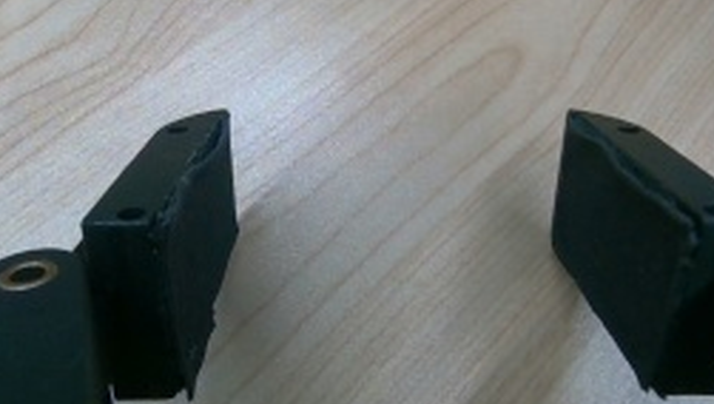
direct distance point (x=46, y=266)–point (x=209, y=4) (centimeters): 8.0
proximity winner point (x=46, y=266) vs point (x=251, y=248): point (x=46, y=266)
closer one (point (x=248, y=362), point (x=507, y=41)): point (x=248, y=362)
depth to point (x=209, y=4) (centimeters): 12.7
